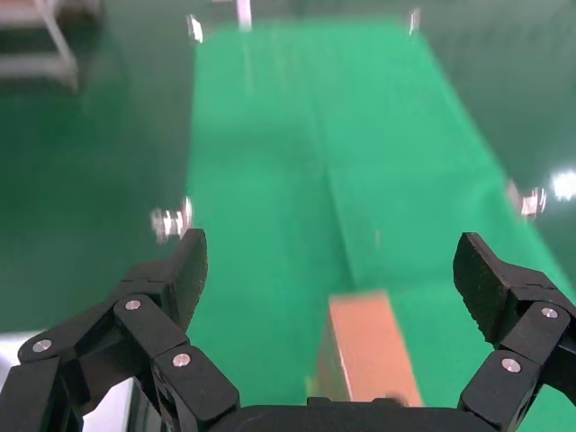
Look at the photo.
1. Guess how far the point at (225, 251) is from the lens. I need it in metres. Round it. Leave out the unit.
0.58
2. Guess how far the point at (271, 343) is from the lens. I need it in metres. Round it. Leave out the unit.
0.49
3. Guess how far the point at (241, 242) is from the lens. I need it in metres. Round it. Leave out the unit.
0.58
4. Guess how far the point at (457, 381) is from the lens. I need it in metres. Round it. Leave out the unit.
0.43
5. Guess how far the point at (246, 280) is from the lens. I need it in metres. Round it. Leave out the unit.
0.55
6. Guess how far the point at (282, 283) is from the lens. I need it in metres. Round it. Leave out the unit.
0.54
